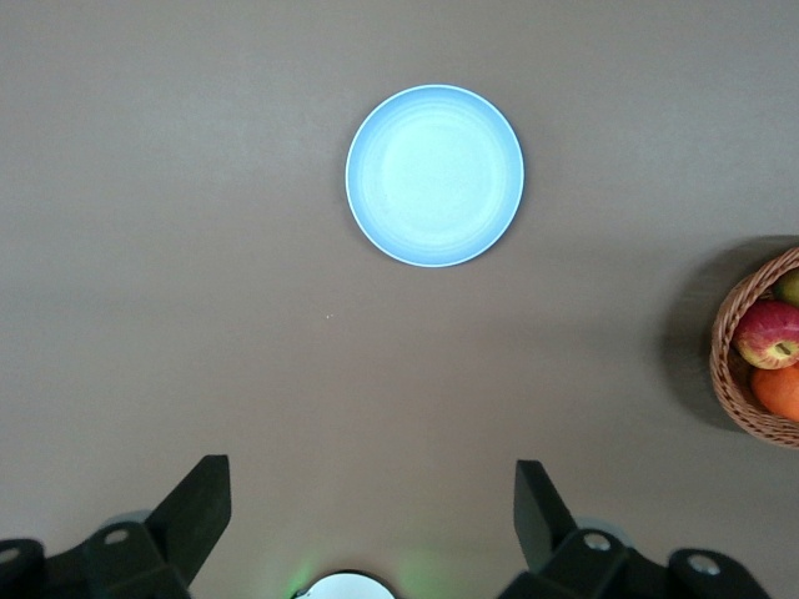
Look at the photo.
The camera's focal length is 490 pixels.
the blue plate seen at <436, 175>_width: 200 millimeters.
the apple seen at <769, 335> camera depth: 501 millimeters.
the blue plate seen at <436, 175> observed depth: 555 millimeters.
